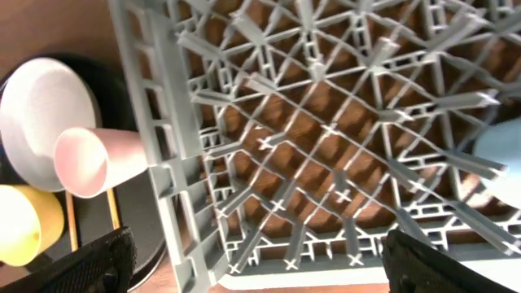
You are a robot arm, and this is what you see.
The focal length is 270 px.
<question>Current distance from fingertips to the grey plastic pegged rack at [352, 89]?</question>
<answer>roughly 0.230 metres</answer>
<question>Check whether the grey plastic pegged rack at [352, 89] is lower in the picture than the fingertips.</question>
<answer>no</answer>
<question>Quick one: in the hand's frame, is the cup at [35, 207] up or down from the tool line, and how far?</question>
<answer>0.162 metres down</answer>
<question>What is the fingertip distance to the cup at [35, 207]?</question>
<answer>roughly 0.423 metres</answer>
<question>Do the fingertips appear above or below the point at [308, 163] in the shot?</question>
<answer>below</answer>
